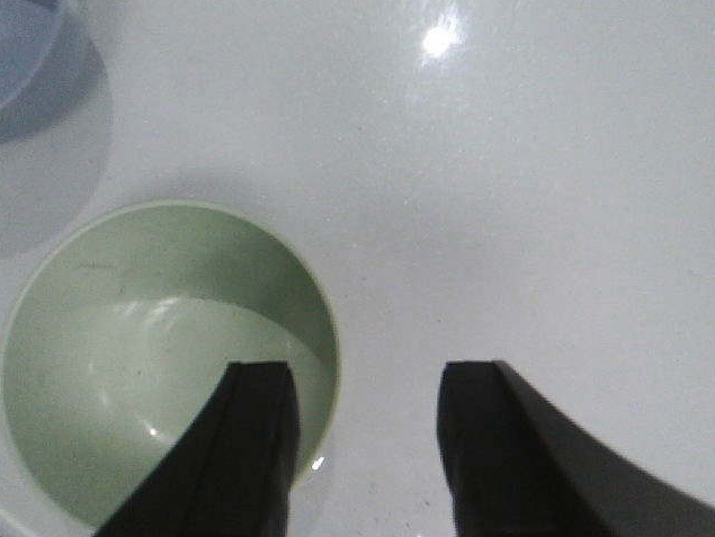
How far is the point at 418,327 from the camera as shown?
10.53 inches

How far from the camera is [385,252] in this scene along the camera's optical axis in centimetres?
27.2

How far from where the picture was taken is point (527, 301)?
0.267m

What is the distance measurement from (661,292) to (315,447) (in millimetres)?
178

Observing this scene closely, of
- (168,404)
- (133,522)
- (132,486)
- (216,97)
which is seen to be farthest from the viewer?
(216,97)

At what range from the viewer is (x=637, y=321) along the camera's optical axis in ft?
0.869

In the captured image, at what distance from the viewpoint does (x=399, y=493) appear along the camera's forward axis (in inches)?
10.22

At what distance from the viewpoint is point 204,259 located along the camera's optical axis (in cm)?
25.1

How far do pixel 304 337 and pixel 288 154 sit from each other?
0.093 meters

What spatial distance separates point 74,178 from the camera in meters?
0.280

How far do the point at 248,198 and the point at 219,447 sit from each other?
20.3 centimetres

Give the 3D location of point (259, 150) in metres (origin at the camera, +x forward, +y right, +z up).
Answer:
(0.279, -0.050, 0.060)

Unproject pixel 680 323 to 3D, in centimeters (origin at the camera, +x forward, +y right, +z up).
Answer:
(26.4, 15.2, -2.6)

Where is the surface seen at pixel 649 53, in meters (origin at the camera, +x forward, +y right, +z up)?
(0.278, 0.146, 0.108)

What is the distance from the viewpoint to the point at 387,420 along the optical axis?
0.863 feet

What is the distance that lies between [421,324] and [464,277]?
0.031 m

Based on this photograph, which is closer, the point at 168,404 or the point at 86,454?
the point at 86,454

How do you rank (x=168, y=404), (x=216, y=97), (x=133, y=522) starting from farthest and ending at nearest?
(x=216, y=97), (x=168, y=404), (x=133, y=522)

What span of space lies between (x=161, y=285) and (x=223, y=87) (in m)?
0.106

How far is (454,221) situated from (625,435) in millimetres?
126

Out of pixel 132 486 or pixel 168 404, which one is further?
pixel 168 404

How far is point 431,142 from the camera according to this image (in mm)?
277

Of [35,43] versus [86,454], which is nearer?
[86,454]
